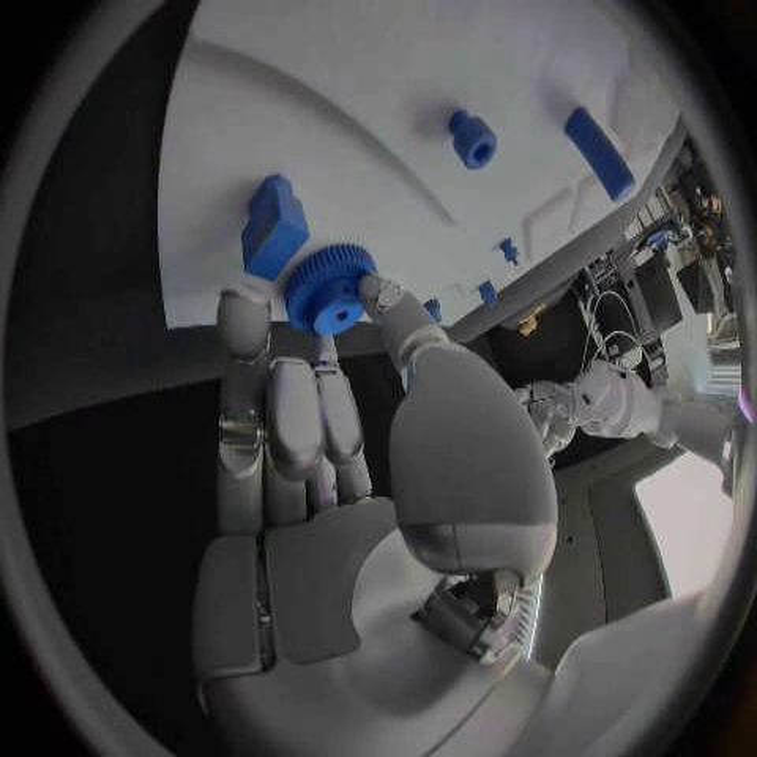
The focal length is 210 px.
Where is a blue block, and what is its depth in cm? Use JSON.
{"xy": [276, 226], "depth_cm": 5.1}
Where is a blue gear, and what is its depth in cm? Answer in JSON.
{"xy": [327, 290], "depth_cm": 11.0}
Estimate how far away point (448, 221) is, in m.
0.116
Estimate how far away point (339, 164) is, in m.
0.065
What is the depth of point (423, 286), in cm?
18.7
